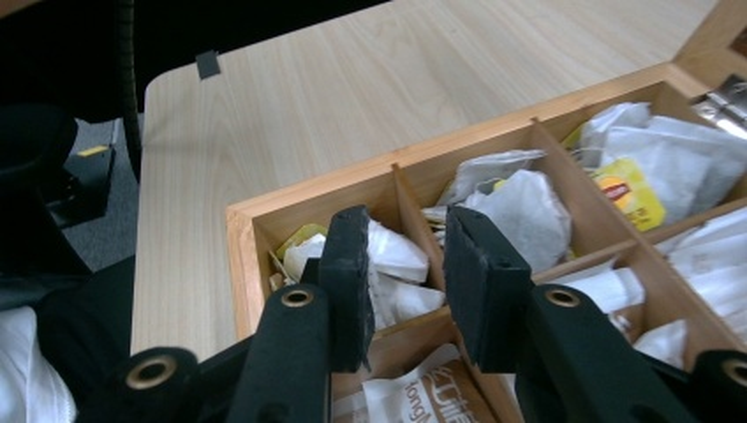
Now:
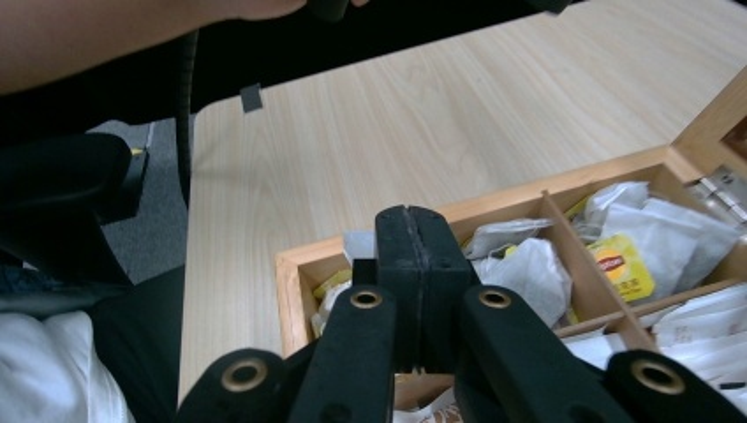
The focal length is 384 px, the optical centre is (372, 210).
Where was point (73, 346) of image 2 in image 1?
[13, 345]
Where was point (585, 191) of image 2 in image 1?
[580, 117]
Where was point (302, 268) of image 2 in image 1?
[258, 222]
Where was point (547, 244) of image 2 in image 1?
[540, 177]
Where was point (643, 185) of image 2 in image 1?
[644, 106]
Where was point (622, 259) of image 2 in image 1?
[627, 187]
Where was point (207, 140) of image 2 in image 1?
[159, 112]
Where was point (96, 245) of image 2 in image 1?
[42, 235]
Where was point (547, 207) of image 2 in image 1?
[538, 135]
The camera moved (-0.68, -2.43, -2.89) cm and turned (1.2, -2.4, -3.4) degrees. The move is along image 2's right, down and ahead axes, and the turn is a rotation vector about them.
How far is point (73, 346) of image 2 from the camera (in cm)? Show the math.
Same point in image 1: (13, 345)
Lens distortion: small
Corrected for the turn = (13, 345) rotated by (-1.2, 2.4, 3.4) degrees = (32, 328)
Disparity in x = 32 − 73 = -41 px
Pixels from centre = 32 − 372 = -340 px
Depth = (focal length × move right − pixels from centre × move ahead) ÷ disparity = (384 × (-0.68) − (-340) × (-2.89)) ÷ (-41) = (-261.12 − 982.6) ÷ (-41) = -1243.72 ÷ (-41) = 30.3 cm
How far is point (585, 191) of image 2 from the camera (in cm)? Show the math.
Same point in image 1: (580, 117)
Lens distortion: small
Corrected for the turn = (580, 117) rotated by (-1.2, 2.4, 3.4) degrees = (605, 137)
Disparity in y = 137 − 191 = -54 px
Pixels from centre = 137 − 210 = -73 px
Depth = (focal length × move down − pixels from centre × move ahead) ÷ disparity = (384 × (-2.43) − (-73) × (-2.89)) ÷ (-54) = (-933.12 − 210.97) ÷ (-54) = -1144.09 ÷ (-54) = 21.2 cm
